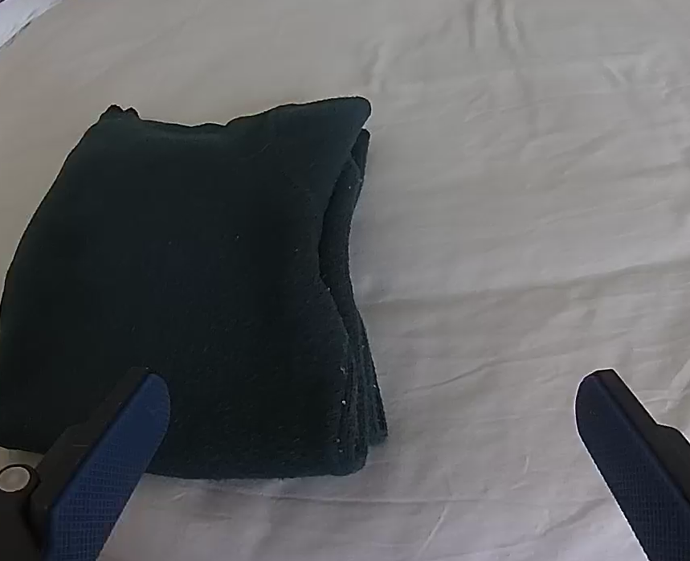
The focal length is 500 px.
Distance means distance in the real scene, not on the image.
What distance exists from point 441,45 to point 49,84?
566 mm

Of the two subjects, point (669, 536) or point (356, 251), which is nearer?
point (669, 536)

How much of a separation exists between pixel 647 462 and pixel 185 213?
0.307 meters

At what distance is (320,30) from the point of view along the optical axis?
49.6cm

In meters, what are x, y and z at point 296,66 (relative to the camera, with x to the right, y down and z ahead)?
(-0.050, -0.208, 0.457)

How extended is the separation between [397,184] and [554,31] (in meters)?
0.267

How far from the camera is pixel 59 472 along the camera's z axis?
80mm

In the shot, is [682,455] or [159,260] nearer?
[682,455]

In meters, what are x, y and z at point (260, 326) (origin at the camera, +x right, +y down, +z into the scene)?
(-0.044, 0.024, 0.256)

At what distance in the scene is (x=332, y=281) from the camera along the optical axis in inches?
10.40

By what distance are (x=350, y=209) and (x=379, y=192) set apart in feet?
0.156

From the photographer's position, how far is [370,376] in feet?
0.778

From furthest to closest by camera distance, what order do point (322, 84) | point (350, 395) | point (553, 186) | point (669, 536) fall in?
1. point (322, 84)
2. point (553, 186)
3. point (350, 395)
4. point (669, 536)

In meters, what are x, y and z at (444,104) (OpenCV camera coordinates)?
(0.081, -0.143, 0.385)

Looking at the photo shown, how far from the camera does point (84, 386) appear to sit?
0.253 meters

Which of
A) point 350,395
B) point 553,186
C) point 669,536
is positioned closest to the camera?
point 669,536

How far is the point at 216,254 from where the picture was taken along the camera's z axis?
11.56 inches

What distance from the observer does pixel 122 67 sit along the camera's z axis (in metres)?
0.555

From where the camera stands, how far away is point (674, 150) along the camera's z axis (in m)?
0.304

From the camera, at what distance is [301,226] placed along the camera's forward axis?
294mm

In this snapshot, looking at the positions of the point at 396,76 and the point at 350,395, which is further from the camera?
the point at 396,76

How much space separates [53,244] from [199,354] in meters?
0.178

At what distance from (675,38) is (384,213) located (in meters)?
0.387
